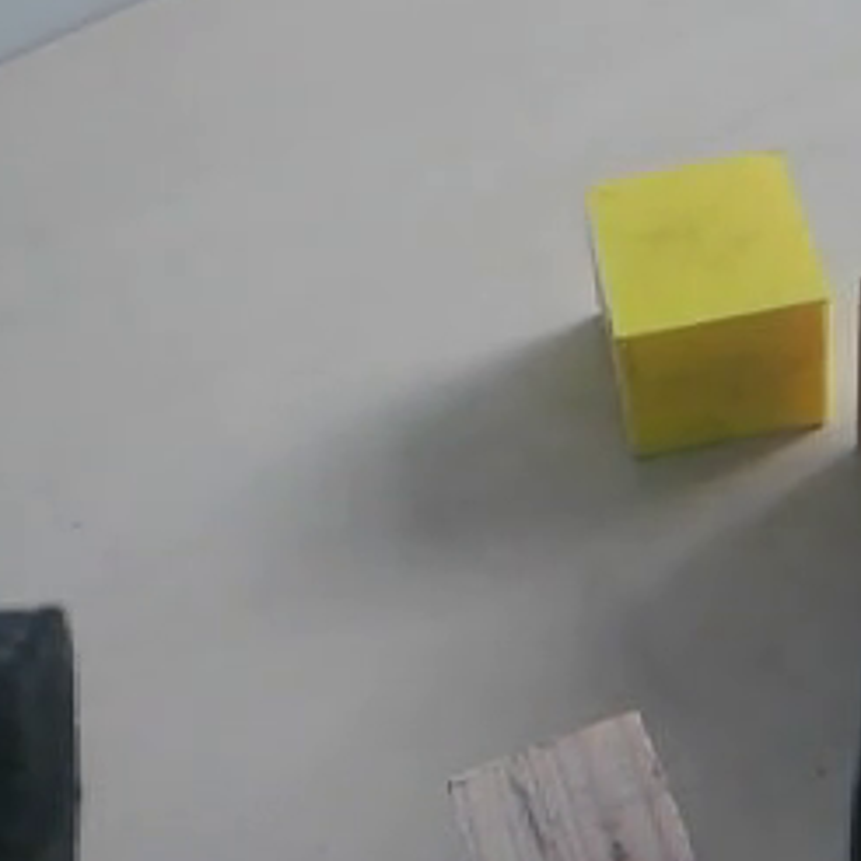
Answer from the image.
> Set the gripper width for the yellow cube: how wide is it? Roughly is fine.
~6 cm
